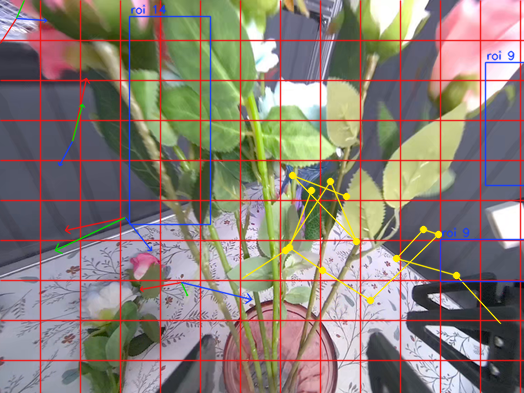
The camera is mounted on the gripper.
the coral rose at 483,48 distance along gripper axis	0.059 metres
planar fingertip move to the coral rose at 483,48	0.085 metres to the right and 0.101 metres up
